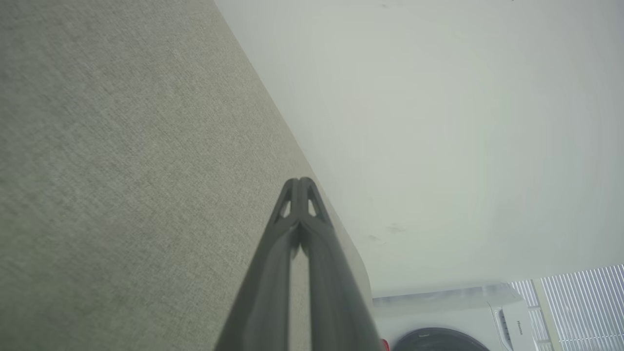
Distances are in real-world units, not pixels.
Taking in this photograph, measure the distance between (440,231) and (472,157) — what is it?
0.35m

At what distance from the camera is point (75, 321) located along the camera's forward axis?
4.56 inches

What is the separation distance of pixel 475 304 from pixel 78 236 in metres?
1.33

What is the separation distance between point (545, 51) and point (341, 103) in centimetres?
49.1

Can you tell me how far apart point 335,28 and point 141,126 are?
494 mm

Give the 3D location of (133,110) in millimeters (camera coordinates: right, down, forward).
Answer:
(-130, -42, 172)

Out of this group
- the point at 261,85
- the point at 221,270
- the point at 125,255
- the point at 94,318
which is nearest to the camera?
the point at 94,318

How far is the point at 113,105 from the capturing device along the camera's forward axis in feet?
0.53

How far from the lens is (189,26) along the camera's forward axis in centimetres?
26.8

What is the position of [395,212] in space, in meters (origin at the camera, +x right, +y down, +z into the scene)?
(0.311, 0.166, 0.877)

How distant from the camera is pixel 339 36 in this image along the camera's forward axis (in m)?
0.55

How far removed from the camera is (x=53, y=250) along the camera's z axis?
114 mm

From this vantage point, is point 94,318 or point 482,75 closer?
point 94,318

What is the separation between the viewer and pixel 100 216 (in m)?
0.14

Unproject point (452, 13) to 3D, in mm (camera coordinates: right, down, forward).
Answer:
(306, -333, 505)

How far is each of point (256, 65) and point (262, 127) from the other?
1.053ft

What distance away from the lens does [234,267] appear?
21.7cm

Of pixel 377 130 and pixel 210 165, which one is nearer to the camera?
pixel 210 165

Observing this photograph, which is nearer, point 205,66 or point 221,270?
point 221,270

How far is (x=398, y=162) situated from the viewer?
0.74 meters

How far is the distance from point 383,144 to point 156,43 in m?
0.61

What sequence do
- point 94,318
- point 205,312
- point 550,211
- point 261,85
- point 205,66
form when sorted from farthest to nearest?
point 550,211
point 261,85
point 205,66
point 205,312
point 94,318

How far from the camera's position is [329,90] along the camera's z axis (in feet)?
2.04
